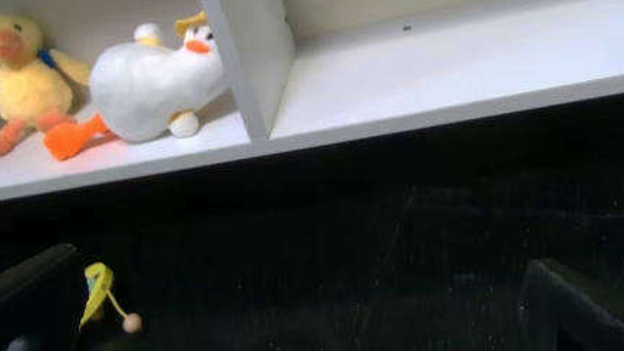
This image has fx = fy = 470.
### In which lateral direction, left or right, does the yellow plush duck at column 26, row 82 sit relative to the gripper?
Left

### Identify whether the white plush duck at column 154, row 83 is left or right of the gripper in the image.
Left

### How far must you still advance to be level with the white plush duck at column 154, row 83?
0.235 meters

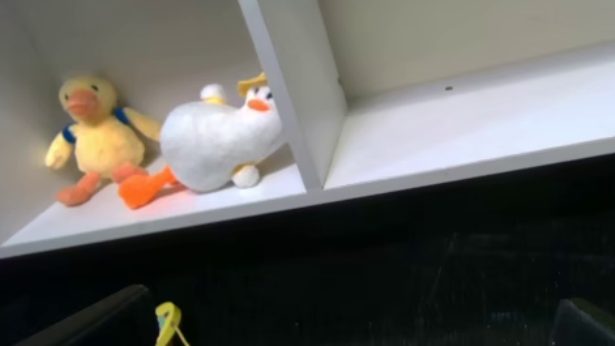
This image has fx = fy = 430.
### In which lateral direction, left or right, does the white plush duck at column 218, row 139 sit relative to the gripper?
Left

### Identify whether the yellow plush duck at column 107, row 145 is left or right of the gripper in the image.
Left

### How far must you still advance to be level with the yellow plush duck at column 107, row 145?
0.313 meters

